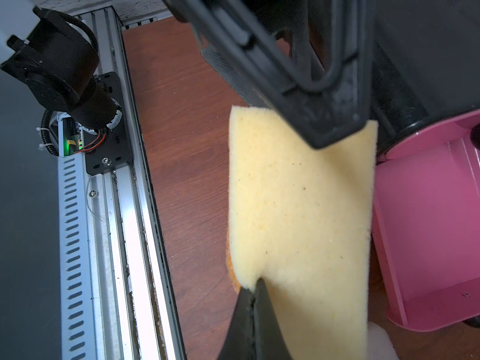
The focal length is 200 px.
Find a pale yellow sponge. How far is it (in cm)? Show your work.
Pixel: (301, 193)
Edge pixels: (229, 231), (370, 238)
Size in the image = √((370 - 229)² + (238 - 231)²) = 141 px
Actual size ≈ 6.0 cm
Depth = focal length × actual size / size in the image = 200 × 6.0 / 141 = 8.5 cm
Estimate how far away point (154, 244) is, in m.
0.28
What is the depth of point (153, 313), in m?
0.26
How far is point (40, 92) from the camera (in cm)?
24.9
